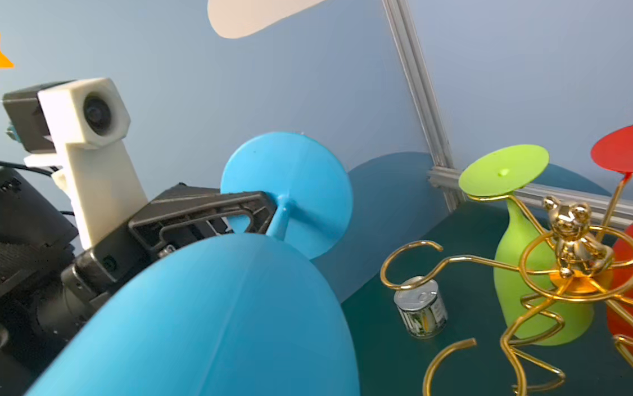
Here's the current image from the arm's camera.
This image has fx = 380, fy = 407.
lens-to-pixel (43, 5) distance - 58.5 cm
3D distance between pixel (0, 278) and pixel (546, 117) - 70.4 cm
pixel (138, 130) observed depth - 65.4 cm
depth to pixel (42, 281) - 26.2 cm
